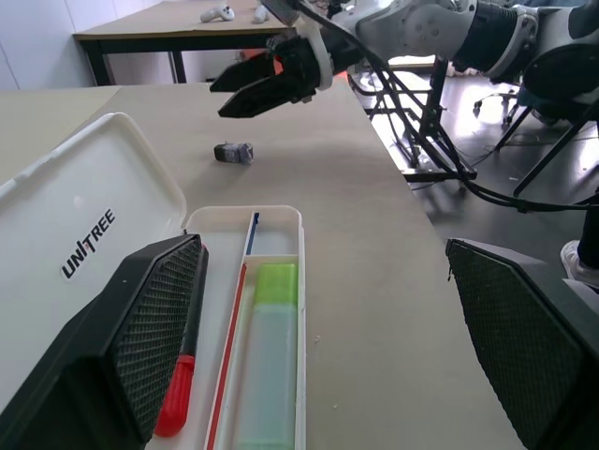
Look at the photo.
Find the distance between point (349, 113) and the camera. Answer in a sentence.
That's 52.2 centimeters.

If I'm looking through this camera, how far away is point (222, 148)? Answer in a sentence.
I'd say 38.0 centimeters.

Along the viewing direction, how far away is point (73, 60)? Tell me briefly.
106.5 centimeters.

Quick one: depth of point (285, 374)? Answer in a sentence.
It's about 19.5 centimeters away.

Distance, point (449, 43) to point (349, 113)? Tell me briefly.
Approximately 19.8 centimeters.

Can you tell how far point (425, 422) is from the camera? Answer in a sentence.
It's 17.1 centimeters away.

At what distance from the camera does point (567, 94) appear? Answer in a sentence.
Its depth is about 33.5 centimeters.

